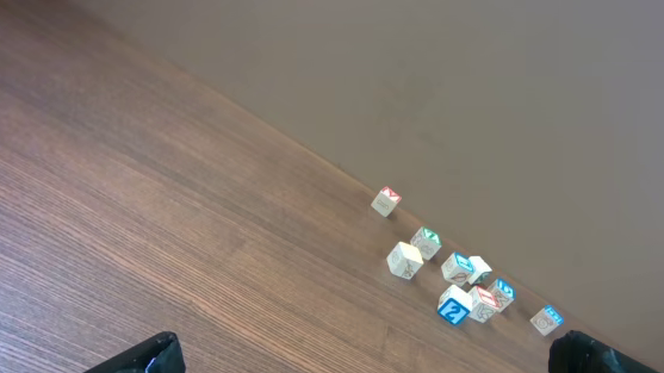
* **the blue-edged cube seen at (453,308) forward distance from tips along the gripper's pointing direction:** 28.8 cm
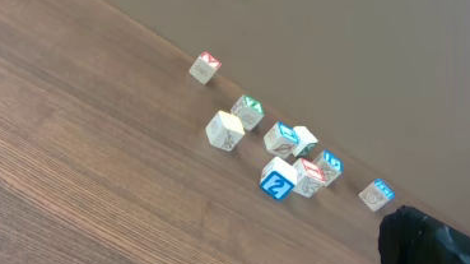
* **the blue-edged cube seen at (280,177) forward distance from tips along the gripper's pointing direction:** 28.8 cm
